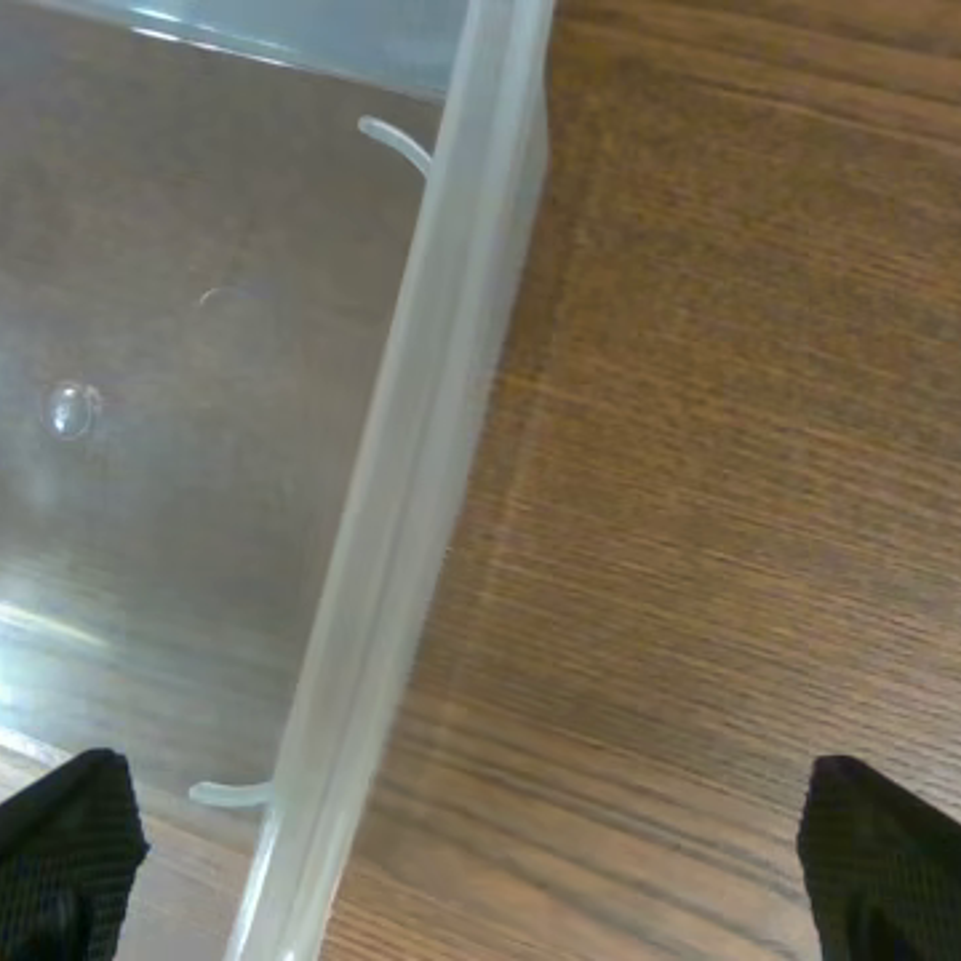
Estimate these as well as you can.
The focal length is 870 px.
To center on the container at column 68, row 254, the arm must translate left.
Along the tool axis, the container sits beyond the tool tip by twelve centimetres.
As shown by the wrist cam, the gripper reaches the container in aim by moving up.
